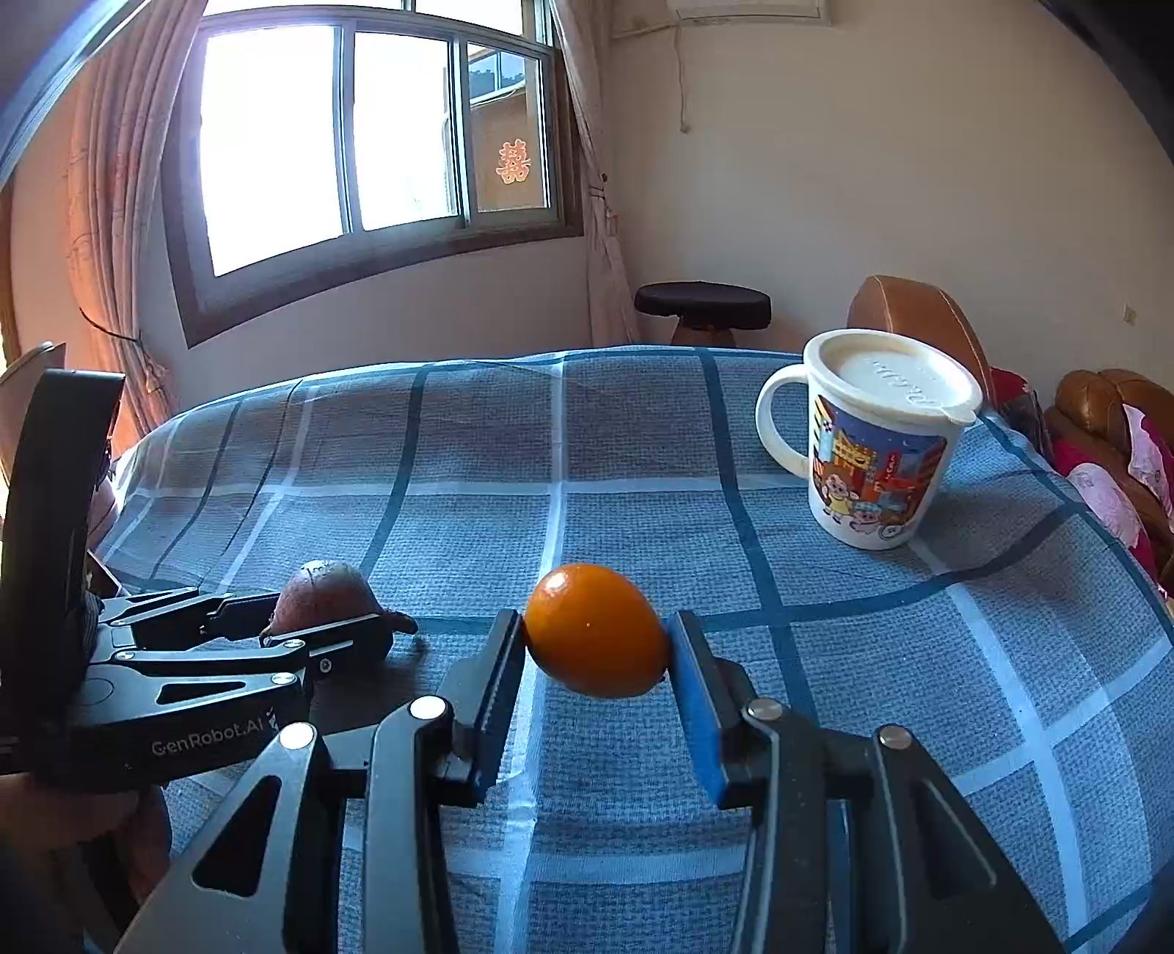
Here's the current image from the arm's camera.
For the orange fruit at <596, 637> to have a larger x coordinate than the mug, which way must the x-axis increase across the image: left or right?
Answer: left
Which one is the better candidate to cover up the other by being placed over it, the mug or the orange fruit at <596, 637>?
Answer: the mug
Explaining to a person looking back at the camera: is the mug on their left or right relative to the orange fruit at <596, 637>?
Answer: left
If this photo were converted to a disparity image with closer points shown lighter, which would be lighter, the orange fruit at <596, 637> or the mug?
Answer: the orange fruit
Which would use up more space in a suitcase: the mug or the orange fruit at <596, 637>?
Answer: the mug
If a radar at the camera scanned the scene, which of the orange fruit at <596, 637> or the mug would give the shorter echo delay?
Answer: the orange fruit
